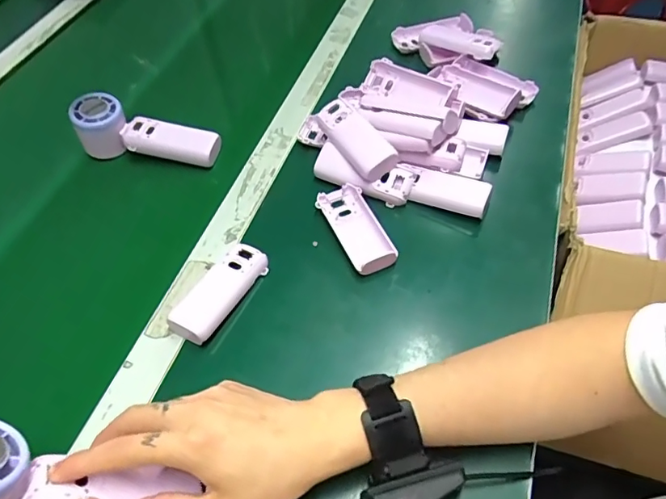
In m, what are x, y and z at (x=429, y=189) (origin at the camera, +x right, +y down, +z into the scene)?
(0.099, -0.062, 0.510)

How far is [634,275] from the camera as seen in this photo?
0.474m

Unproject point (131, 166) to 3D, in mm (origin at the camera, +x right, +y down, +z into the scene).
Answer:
(-232, -95, 574)

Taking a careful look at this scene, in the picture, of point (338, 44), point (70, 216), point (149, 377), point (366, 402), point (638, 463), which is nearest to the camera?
point (366, 402)

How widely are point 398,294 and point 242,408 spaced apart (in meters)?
0.194

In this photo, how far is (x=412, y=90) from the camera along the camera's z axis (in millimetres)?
570

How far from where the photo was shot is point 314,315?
45.7 cm

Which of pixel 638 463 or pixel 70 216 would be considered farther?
pixel 70 216

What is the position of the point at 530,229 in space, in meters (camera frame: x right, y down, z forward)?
(0.196, -0.020, 0.495)

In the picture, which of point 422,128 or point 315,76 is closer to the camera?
point 422,128

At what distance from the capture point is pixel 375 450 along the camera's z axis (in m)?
0.326

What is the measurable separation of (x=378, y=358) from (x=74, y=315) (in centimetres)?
38.9

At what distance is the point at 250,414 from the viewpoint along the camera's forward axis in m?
0.324

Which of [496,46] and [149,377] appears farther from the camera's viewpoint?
[496,46]

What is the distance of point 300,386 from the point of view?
42.4 centimetres

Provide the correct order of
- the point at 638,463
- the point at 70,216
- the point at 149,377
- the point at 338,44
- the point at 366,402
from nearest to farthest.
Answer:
the point at 366,402, the point at 149,377, the point at 638,463, the point at 70,216, the point at 338,44

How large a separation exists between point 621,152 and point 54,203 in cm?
69.6

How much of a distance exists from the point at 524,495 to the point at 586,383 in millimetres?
96

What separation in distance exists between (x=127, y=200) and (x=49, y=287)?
139 mm

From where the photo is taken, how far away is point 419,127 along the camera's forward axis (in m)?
0.512

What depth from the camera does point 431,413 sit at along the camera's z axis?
34.2 cm

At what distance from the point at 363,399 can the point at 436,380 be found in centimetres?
5.6

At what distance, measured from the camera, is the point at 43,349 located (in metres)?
0.587
